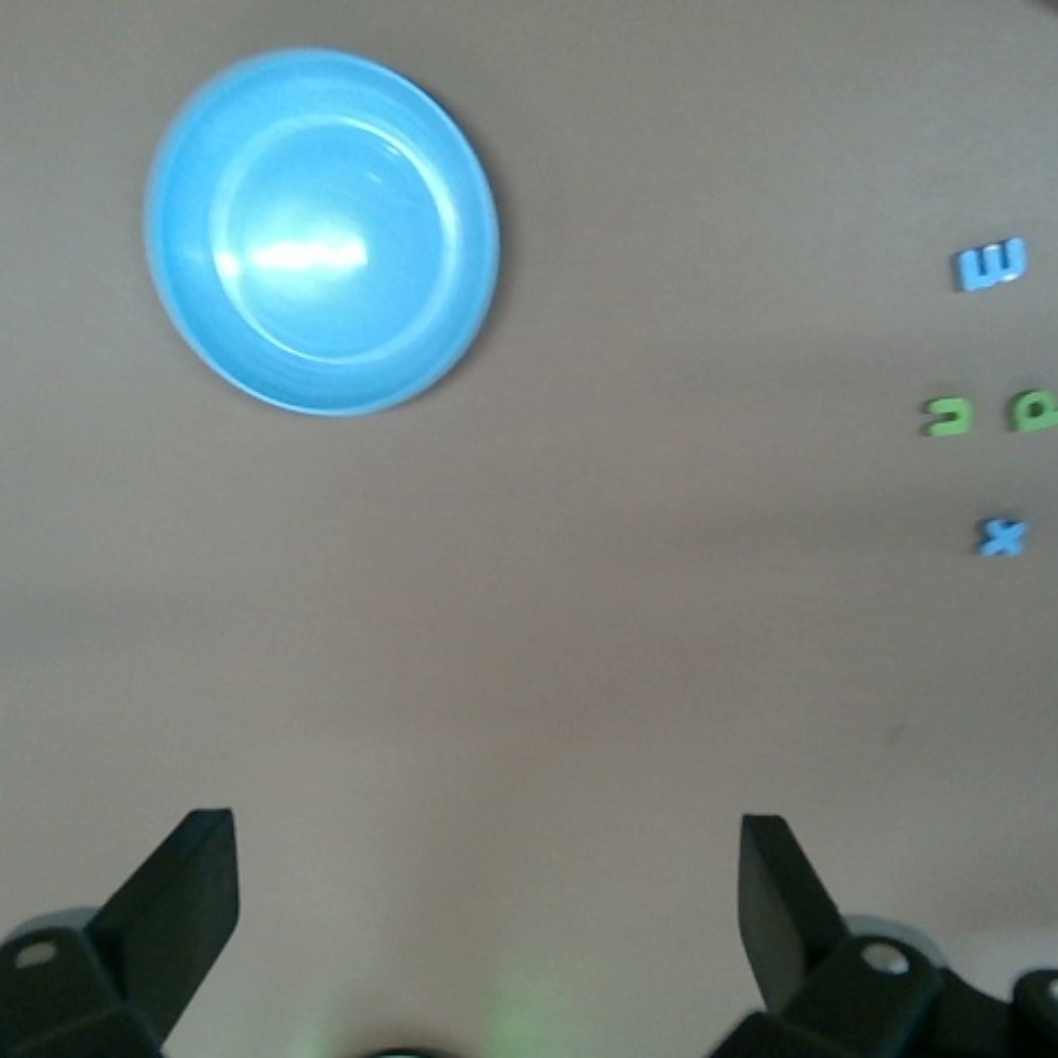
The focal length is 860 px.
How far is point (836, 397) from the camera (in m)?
0.541
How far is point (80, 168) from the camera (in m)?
0.502
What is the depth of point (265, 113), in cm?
48.5
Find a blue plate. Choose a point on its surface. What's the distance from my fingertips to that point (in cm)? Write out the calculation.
Where the fingertips would meet: pixel (486, 861), depth: about 16.4 cm
Blue plate: pixel (325, 225), depth: about 50.7 cm
Forward = object depth - fingertip depth = 50.7 - 16.4 = 34.3 cm
Right of the fingertips: about -11.8 cm
Down from the fingertips: about -24.8 cm
Straight-line distance = sqrt(forward^2 + right^2 + down^2) = sqrt(34.3^2 + (-11.8)^2 + (-24.8)^2) = 43.9 cm
